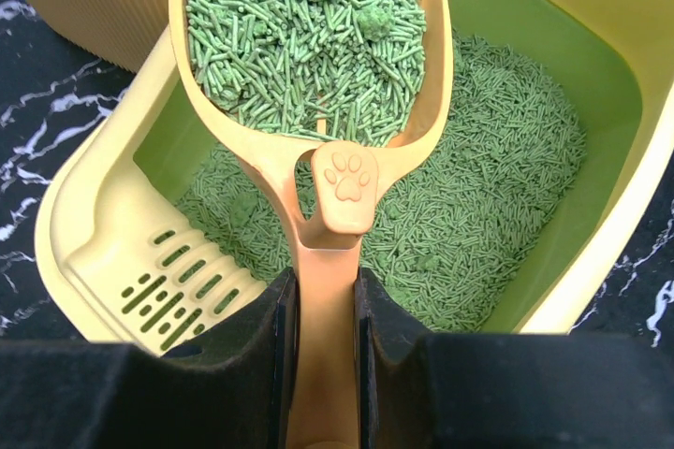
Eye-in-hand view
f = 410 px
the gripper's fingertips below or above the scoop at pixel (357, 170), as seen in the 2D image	below
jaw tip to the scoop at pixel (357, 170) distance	49 millimetres
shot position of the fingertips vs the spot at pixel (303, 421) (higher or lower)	higher
